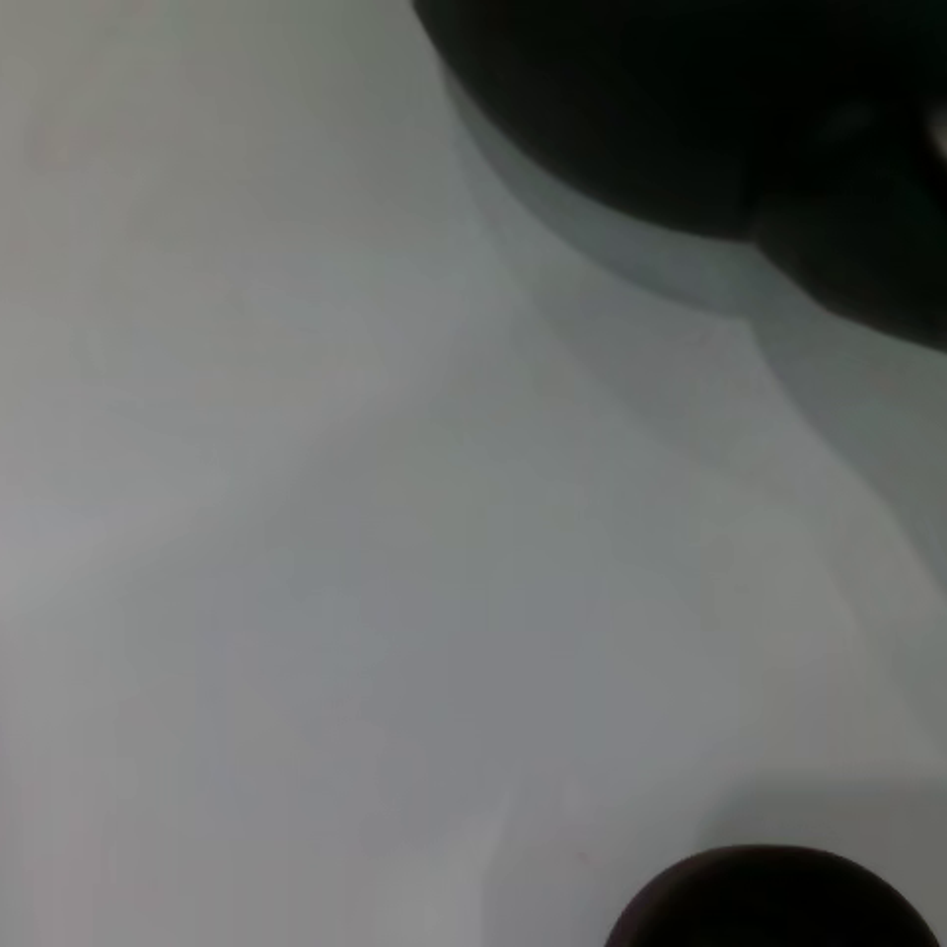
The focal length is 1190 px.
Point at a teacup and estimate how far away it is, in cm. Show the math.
Location: (772, 902)
Endpoints: (636, 895), (902, 895)
Size in the image = 902 − 636 = 266 px
Actual size ≈ 4.4 cm
Distance = focal length × actual size ÷ size in the image = 1190 × 4.4 ÷ 266 = 19.7 cm
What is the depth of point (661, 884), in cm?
18.9
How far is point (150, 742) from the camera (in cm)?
18.9
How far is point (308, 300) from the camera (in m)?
0.209
